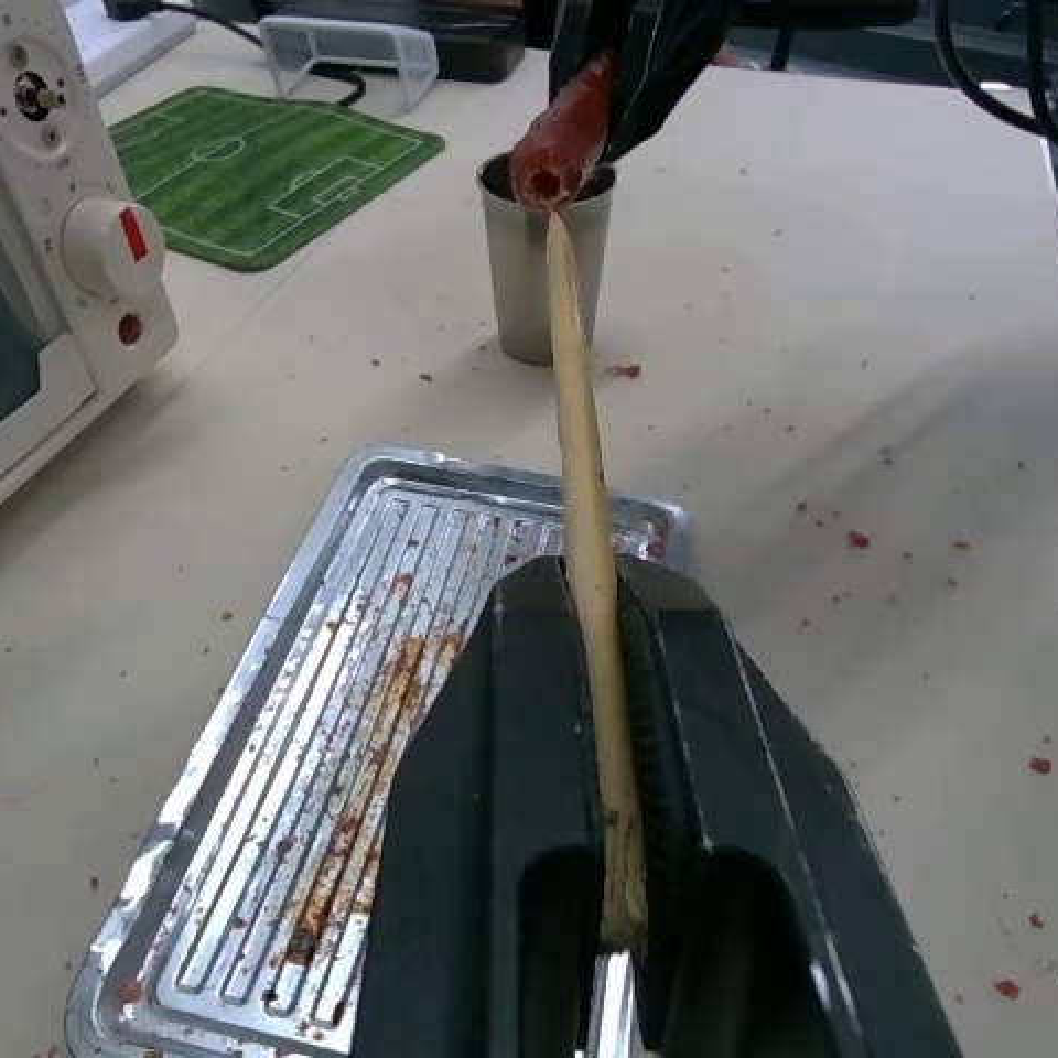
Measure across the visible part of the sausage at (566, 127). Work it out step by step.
Physical span ≈ 1.4 cm
Opposite edges: (542, 113), (601, 148)
Span in pixels = √((601 − 542)² + (148 − 113)²) = 69 px
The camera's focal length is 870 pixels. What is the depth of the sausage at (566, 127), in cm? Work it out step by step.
Distance = focal length × physical span ÷ span in pixels = 870 × 1.4 ÷ 69 = 17.7 cm
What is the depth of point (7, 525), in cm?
34.6
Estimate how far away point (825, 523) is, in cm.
33.5
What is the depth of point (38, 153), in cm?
30.4
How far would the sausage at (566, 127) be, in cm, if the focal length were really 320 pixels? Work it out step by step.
Distance = focal length × physical span ÷ span in pixels = 320 × 1.4 ÷ 69 = 6.5 cm
